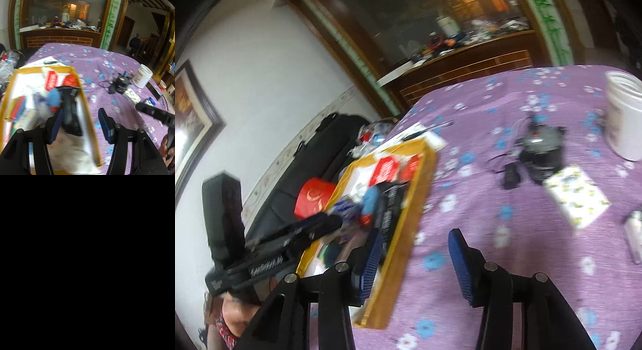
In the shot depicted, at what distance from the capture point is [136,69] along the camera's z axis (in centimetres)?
56.4

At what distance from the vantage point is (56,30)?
0.842 m

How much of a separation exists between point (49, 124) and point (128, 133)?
0.082m

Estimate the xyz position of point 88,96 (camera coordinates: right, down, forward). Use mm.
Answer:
(4, 28, 267)

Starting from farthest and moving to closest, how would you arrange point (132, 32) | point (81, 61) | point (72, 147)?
point (132, 32)
point (81, 61)
point (72, 147)

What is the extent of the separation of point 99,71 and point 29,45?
1.202m

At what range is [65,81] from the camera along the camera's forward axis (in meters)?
0.250

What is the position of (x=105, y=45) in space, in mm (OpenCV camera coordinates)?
(323, -730, 1282)

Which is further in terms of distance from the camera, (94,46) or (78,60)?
(94,46)

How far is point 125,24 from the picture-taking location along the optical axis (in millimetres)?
3235

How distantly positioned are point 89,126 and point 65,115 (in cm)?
6.1

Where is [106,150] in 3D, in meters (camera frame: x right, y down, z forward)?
(0.052, 0.161, 0.163)

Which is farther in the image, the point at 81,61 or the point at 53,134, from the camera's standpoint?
the point at 81,61

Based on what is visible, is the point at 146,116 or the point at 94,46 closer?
the point at 146,116

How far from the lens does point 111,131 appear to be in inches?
2.75

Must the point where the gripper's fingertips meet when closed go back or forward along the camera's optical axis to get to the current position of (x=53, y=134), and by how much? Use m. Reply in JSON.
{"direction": "back", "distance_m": 0.063}

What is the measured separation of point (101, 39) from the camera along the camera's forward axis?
42.24 inches

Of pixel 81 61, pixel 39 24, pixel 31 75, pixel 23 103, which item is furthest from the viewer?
pixel 39 24

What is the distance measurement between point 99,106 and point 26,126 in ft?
0.684

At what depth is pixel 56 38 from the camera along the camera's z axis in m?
0.919

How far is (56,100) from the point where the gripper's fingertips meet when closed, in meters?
0.080

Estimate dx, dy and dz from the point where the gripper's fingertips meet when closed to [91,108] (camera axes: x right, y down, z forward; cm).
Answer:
(2.5, 2.8, 11.3)

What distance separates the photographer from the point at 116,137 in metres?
0.063

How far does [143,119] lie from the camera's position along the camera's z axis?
0.251 meters

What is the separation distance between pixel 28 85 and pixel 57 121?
218 mm

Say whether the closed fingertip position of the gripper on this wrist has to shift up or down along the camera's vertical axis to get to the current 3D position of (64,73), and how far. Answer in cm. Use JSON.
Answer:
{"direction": "up", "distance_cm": 9.0}

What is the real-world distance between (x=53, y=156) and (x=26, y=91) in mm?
211
